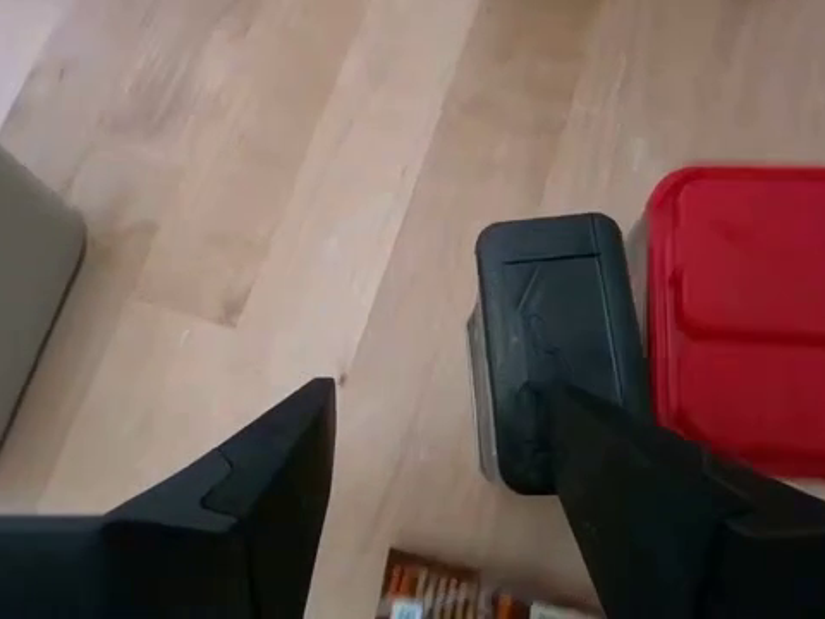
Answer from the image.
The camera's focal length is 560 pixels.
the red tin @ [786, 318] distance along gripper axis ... 0.005 m
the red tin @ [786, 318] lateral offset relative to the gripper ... right by 0.068 m
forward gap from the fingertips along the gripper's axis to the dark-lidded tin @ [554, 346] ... 0.007 m
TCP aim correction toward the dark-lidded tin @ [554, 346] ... right by 0.024 m, up by 0.011 m
